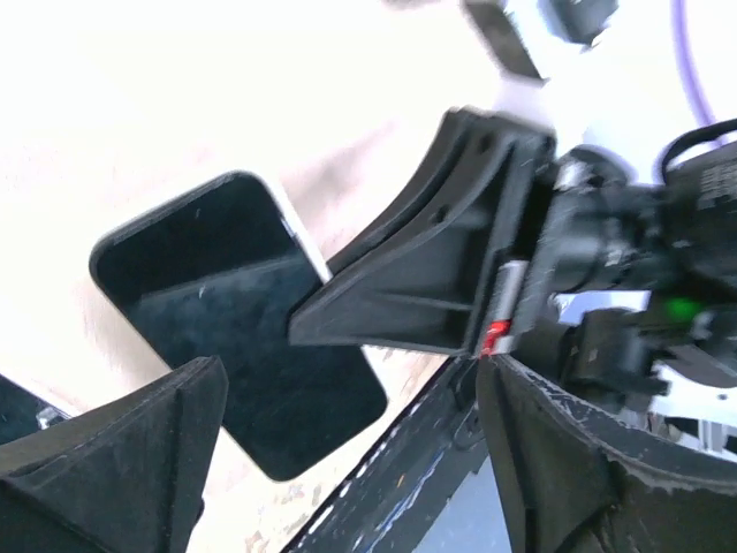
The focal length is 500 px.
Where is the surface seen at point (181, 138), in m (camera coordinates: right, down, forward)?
(-0.098, -0.072, 0.260)

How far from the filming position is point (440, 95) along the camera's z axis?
40.6 centimetres

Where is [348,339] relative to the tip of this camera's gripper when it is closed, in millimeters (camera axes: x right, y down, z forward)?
(-4, 1, 70)

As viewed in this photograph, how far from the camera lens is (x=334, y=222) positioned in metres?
0.339

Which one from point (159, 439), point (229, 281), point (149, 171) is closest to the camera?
point (159, 439)

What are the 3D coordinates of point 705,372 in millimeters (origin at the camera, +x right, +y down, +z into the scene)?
(180, 51, 257)

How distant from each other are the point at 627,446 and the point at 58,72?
25.6cm

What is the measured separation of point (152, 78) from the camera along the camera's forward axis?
0.810ft

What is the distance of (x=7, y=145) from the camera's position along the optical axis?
0.687ft

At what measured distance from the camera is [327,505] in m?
0.360

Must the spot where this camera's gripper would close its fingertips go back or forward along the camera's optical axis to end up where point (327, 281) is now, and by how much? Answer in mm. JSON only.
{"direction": "forward", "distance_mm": 64}

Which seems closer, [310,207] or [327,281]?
[327,281]

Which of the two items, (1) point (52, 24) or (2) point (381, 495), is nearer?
(1) point (52, 24)

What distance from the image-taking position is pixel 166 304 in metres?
0.188

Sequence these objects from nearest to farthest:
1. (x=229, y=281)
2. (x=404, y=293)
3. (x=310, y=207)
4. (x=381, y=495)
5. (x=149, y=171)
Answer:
(x=229, y=281) < (x=404, y=293) < (x=149, y=171) < (x=310, y=207) < (x=381, y=495)

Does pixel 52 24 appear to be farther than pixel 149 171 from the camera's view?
No

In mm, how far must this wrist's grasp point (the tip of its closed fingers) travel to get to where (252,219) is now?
73

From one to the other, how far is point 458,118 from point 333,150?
0.136 meters

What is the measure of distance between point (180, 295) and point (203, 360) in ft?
0.205

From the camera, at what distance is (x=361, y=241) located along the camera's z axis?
0.220m

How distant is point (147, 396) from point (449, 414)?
1.236 ft

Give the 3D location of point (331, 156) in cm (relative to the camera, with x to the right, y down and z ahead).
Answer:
(-2.5, -8.0, 33.1)

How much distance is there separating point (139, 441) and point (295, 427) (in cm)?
14.2

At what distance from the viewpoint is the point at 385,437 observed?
1.307ft

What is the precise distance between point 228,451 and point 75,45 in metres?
0.226

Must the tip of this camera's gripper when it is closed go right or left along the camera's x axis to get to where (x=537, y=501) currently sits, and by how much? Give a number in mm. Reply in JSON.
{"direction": "right", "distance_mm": 41}

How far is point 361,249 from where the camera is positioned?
8.57 inches
